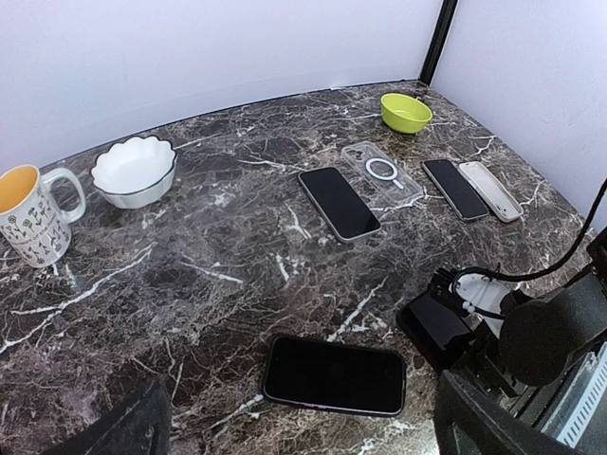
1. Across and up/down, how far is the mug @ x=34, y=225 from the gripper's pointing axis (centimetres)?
left by 32.0 centimetres, then down by 3.3 centimetres
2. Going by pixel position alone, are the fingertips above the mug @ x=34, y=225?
no
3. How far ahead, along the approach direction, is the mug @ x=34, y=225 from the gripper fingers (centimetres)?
21.7 centimetres
